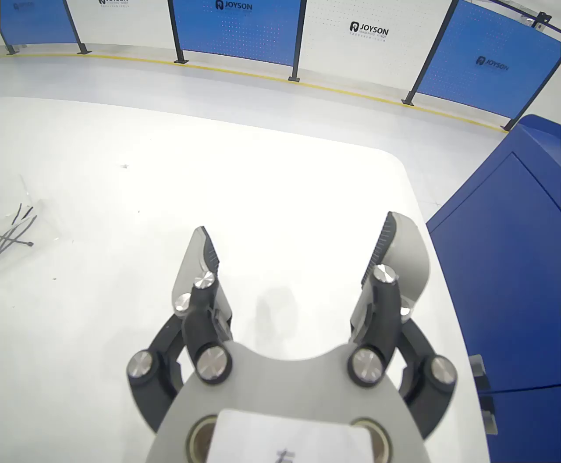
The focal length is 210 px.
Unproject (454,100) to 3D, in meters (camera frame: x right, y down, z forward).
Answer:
(2.053, -1.490, 2.467)

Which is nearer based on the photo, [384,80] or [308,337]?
[308,337]

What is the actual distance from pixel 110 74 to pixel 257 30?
1784mm

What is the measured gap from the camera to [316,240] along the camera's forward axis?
269mm

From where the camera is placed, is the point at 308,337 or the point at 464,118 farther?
the point at 464,118

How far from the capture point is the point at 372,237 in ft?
0.928

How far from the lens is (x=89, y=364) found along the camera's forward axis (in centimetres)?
15.9

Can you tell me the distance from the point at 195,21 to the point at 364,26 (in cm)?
193.4

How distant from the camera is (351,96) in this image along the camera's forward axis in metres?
2.516

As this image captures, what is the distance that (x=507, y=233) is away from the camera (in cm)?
25.6

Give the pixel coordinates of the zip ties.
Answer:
(17,232)

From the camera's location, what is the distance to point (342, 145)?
41.9 centimetres

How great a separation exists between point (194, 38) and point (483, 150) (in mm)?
3545

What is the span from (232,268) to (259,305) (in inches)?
1.97

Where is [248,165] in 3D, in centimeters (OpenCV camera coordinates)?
(-6.1, -9.4, 34.7)

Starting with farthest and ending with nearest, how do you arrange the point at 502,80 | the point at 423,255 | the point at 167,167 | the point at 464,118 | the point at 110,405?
1. the point at 464,118
2. the point at 502,80
3. the point at 167,167
4. the point at 110,405
5. the point at 423,255

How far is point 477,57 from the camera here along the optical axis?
6.850 ft

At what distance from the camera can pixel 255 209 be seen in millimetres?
289
